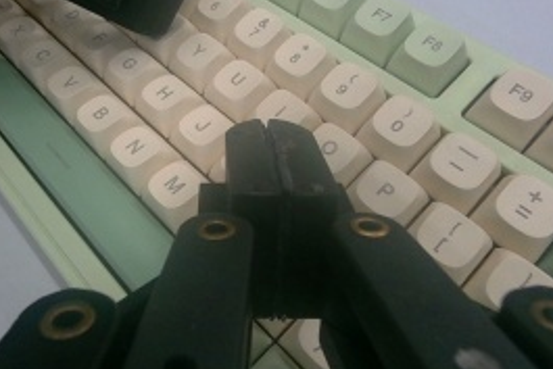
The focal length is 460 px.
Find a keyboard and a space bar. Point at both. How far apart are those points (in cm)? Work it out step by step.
Keyboard: pixel (518, 163), depth ≈ 12.2 cm
Space bar: pixel (103, 209), depth ≈ 12.9 cm
Difference in the image plane ≈ 11.5 cm
Depth difference = 12.9 − 12.2 = 0.7 cm
Total distance = √(difference in the image plane² + depth difference²) = √(11.5² + 0.7²) = 11.5 cm
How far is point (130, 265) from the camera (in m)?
0.12
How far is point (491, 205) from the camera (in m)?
0.11
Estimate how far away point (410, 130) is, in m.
0.12
